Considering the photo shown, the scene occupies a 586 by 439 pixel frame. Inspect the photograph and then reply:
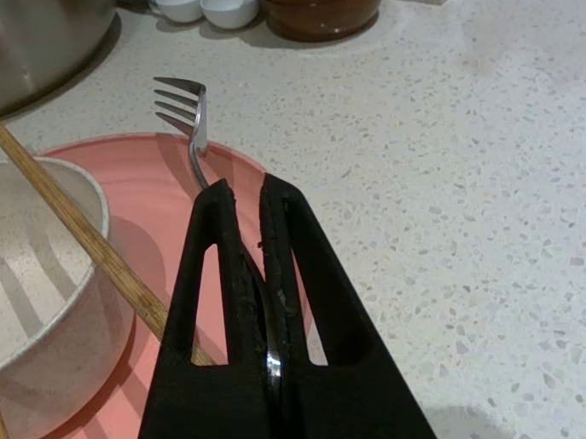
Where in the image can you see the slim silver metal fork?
(193, 124)

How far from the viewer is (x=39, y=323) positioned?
0.739ft

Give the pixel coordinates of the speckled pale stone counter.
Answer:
(470, 157)

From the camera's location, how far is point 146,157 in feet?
0.901

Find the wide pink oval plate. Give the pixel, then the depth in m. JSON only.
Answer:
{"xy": [137, 176], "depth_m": 0.275}

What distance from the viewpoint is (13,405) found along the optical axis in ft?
0.530

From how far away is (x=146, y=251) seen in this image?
248 millimetres

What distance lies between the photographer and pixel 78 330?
0.169 meters

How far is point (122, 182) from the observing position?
27.5cm
